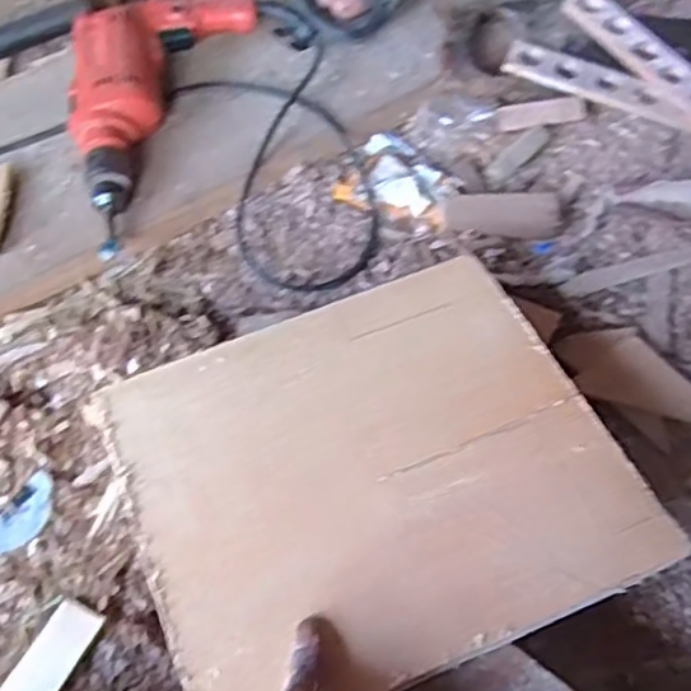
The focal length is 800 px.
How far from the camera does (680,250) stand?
0.769m

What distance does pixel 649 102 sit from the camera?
816 mm

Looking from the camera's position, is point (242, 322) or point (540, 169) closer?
point (242, 322)

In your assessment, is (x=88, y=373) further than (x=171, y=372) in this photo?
Yes

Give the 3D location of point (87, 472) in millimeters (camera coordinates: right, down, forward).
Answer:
(-211, 104, 639)

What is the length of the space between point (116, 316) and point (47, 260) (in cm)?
8.0

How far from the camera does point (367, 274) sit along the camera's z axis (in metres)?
0.759

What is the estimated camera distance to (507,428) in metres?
0.557

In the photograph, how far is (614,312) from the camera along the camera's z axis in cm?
71.9

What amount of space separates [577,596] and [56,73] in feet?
2.416

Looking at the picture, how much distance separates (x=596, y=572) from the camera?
496 mm

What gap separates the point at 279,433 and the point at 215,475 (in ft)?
0.174

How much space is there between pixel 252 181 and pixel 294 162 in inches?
1.90

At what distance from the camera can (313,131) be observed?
0.806 metres

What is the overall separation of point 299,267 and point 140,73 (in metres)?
0.244

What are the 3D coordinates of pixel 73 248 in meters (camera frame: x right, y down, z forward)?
(-0.247, -0.088, 0.714)

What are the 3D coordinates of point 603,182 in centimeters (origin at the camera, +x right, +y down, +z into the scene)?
(26.1, -16.4, 82.5)

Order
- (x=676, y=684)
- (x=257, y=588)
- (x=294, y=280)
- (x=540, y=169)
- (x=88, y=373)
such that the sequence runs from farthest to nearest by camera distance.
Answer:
(x=540, y=169)
(x=294, y=280)
(x=88, y=373)
(x=676, y=684)
(x=257, y=588)

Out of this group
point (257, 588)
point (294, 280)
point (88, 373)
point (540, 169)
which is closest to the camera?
point (257, 588)

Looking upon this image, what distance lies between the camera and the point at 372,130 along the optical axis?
82.9cm

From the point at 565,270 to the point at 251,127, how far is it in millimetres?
338

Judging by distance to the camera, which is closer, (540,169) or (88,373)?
(88,373)

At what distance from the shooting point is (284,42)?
0.842 m
